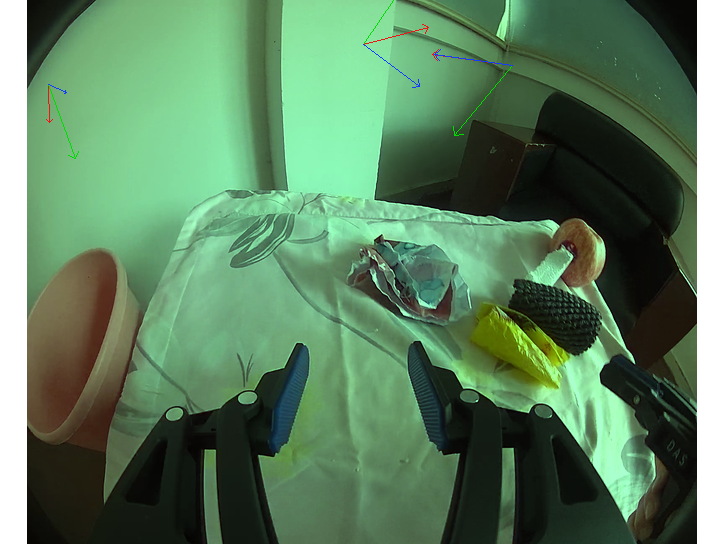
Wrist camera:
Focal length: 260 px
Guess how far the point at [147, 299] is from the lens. 0.56 metres
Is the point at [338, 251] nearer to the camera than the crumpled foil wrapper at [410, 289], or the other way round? the crumpled foil wrapper at [410, 289]
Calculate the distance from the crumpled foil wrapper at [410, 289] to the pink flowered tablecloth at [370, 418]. 0.10 metres
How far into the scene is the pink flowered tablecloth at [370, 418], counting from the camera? 0.15 metres
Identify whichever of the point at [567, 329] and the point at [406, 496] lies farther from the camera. the point at [567, 329]
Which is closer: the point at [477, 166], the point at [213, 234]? the point at [213, 234]
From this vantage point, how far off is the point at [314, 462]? 0.13 metres
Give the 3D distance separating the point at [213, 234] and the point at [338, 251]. 0.14 metres
